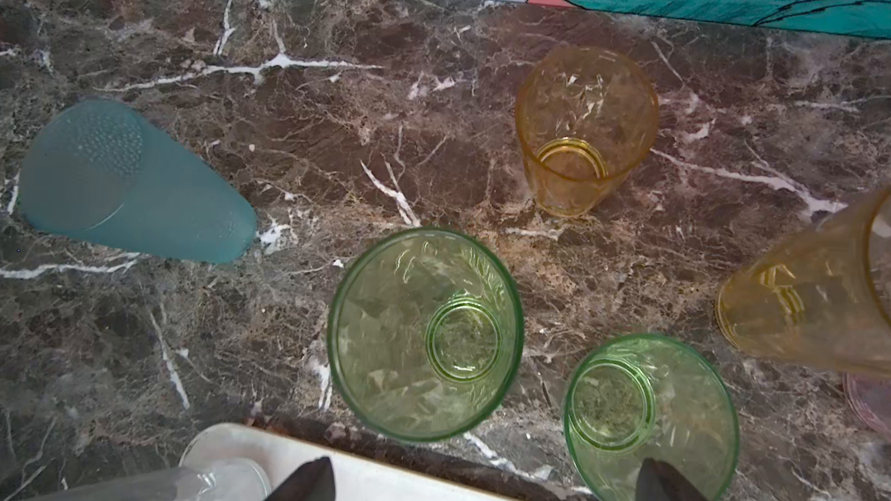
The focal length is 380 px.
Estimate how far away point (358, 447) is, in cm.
28.4
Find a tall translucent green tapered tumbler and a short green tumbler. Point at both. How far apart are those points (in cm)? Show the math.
Tall translucent green tapered tumbler: at (115, 188), depth ≈ 21.9 cm
Short green tumbler: at (447, 339), depth ≈ 29.5 cm
Offset across the image ≈ 20.8 cm
Depth offset = 29.5 - 21.9 = 7.6 cm
Distance = √(offset across the image² + depth offset²) = √(20.8² + 7.6²) = 22.1 cm
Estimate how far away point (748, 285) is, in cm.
23.5
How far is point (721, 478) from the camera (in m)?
0.184
